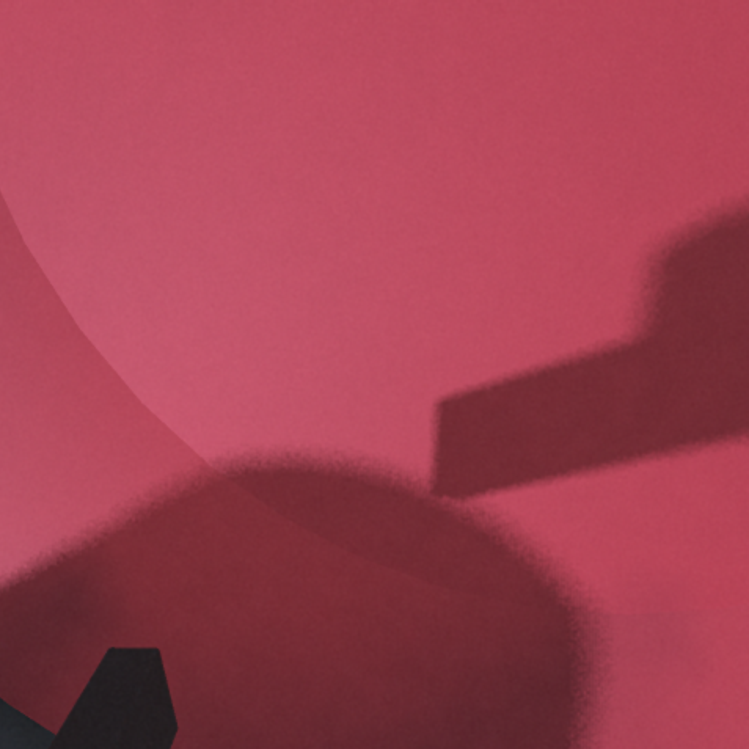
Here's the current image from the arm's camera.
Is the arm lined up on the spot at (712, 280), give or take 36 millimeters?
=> no
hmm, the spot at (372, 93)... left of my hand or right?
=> left
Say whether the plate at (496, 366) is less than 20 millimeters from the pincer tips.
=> no
